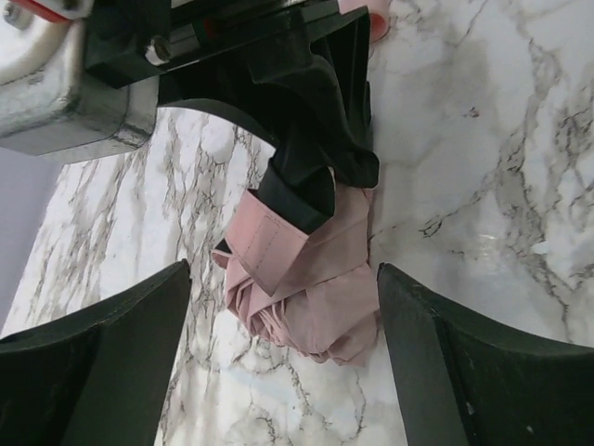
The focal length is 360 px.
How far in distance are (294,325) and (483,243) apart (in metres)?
0.102

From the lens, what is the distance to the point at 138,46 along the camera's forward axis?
7.2cm

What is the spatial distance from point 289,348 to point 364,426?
63mm

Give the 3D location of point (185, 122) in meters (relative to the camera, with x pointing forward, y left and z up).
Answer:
(0.382, 0.120, 0.111)

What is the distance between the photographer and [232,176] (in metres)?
0.309

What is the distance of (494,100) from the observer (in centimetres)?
19.7

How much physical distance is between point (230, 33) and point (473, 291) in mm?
154

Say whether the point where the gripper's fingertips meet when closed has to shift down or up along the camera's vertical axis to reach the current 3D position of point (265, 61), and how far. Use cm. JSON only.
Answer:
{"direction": "up", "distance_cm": 7.2}

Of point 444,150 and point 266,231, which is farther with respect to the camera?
point 444,150

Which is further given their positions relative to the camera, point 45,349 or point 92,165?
point 92,165

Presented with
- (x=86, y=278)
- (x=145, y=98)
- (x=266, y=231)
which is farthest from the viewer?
(x=86, y=278)

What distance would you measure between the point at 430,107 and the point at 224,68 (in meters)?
0.134

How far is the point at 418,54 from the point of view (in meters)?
0.235

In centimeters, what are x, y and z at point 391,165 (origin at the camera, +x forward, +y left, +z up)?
(22.3, -5.6, 3.8)

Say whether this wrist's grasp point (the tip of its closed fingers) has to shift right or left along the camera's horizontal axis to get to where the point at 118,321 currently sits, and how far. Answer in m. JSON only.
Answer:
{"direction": "left", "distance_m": 0.039}

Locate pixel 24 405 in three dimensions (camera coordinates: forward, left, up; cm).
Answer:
(6.1, 4.7, -3.0)

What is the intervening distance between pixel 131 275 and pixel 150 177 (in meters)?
0.106

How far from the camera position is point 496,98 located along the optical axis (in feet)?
0.645

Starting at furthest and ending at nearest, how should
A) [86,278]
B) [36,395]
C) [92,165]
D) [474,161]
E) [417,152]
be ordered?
[92,165], [86,278], [417,152], [474,161], [36,395]

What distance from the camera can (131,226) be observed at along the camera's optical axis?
38.5 centimetres

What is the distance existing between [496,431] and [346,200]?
0.440 ft

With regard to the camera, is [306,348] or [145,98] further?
[306,348]

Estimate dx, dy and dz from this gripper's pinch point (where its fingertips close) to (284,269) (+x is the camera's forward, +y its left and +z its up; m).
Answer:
(0.007, 0.000, 0.000)

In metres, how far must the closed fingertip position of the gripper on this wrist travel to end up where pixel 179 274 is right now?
0.041

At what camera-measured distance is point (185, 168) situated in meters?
0.355

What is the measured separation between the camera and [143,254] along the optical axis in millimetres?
355

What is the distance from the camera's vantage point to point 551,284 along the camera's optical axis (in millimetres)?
158
